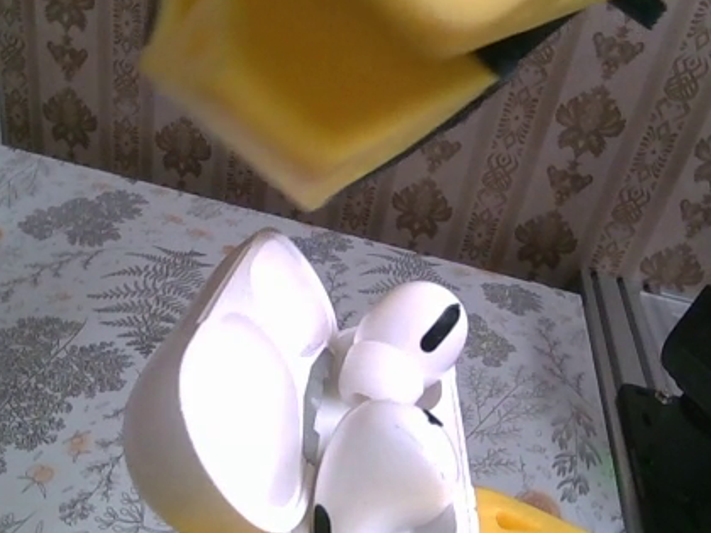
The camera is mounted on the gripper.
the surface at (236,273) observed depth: 8 centimetres
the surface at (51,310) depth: 50 centimetres
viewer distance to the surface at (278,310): 9 centimetres
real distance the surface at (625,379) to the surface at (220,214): 42 centimetres
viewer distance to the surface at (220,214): 69 centimetres
